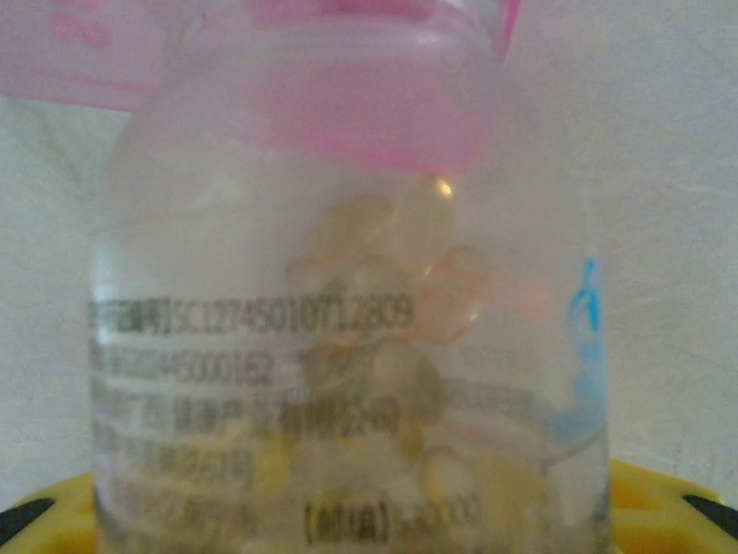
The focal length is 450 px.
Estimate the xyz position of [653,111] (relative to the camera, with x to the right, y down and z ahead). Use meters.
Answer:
(0.050, -0.029, 0.077)

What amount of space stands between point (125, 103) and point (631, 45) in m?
0.101

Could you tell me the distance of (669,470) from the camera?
0.100 meters

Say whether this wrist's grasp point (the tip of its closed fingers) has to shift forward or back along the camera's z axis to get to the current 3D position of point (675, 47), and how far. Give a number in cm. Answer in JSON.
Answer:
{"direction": "back", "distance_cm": 1.9}

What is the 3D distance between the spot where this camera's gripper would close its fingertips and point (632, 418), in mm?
58

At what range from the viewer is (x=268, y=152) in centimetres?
9.4

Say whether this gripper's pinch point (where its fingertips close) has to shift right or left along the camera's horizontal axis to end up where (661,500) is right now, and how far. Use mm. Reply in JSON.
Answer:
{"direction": "right", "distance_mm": 40}

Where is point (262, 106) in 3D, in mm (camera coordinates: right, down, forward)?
(-21, -36, 95)

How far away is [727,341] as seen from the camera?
0.287ft

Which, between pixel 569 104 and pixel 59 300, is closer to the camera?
pixel 569 104

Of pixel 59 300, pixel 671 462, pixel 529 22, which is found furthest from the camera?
pixel 59 300

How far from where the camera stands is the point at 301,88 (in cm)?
9.2

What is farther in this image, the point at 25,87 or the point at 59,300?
the point at 59,300

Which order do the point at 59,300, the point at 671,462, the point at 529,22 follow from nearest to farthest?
the point at 529,22 → the point at 671,462 → the point at 59,300

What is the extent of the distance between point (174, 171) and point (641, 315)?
0.103m

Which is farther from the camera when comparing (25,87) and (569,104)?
(25,87)

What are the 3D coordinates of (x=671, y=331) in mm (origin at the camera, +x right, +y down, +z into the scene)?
(62, 11, 89)

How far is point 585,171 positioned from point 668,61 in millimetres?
21

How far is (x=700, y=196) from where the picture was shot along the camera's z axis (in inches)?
3.15

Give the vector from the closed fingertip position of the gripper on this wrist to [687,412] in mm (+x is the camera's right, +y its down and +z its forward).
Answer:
(68, -7, 1)

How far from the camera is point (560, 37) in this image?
0.077m

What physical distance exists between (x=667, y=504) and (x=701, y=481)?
0.174 feet

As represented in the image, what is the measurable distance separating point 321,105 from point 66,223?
0.075m

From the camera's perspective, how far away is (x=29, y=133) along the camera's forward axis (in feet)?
0.356

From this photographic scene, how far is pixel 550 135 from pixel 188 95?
76 mm

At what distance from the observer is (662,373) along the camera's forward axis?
3.64 inches

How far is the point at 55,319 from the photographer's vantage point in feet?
0.420
